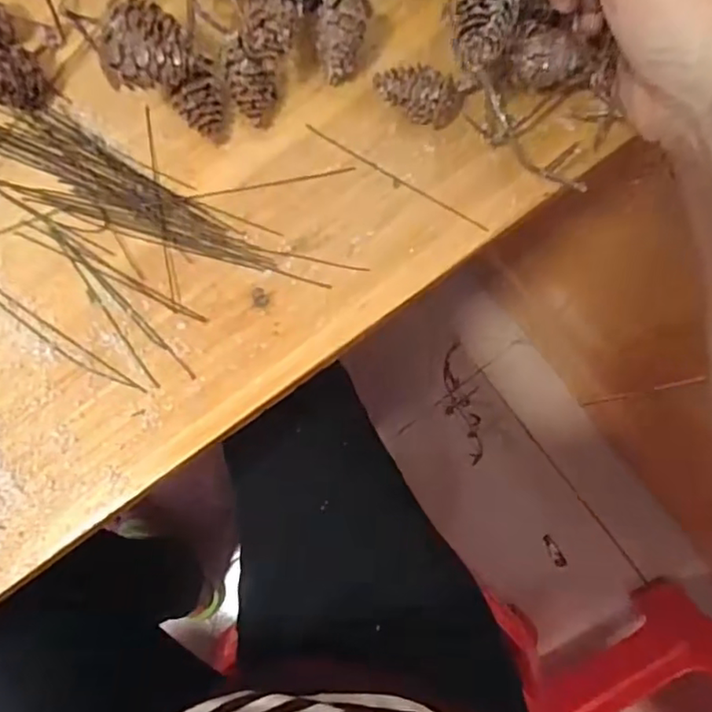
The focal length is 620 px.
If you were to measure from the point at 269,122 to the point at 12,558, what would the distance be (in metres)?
0.238

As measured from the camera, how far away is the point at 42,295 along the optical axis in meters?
0.301

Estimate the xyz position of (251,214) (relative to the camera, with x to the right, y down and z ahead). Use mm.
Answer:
(-49, -65, 303)

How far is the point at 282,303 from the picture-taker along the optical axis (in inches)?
11.70

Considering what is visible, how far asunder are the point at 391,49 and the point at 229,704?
0.377 metres

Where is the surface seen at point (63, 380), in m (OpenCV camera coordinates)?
(-0.136, 0.013, 0.294)

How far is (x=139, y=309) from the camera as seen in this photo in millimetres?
298

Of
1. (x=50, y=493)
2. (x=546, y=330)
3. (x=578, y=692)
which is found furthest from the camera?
(x=546, y=330)

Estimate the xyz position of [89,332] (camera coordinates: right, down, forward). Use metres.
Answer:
(-0.124, -0.009, 0.296)

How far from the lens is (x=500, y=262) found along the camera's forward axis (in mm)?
975

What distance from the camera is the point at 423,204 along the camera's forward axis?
30.1 cm

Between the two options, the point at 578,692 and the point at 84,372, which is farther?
the point at 578,692

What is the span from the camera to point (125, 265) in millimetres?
302

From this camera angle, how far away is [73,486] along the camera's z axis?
28.8cm

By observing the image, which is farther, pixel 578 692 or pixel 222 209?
pixel 578 692

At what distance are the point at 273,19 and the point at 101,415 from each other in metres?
0.187

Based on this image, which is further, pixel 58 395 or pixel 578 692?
pixel 578 692

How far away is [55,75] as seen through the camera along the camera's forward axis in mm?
314

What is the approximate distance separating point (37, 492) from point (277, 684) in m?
0.244

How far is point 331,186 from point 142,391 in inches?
5.15

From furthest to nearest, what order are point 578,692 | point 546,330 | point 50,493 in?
point 546,330 > point 578,692 > point 50,493

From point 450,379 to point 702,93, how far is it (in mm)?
800

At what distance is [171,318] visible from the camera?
0.972ft
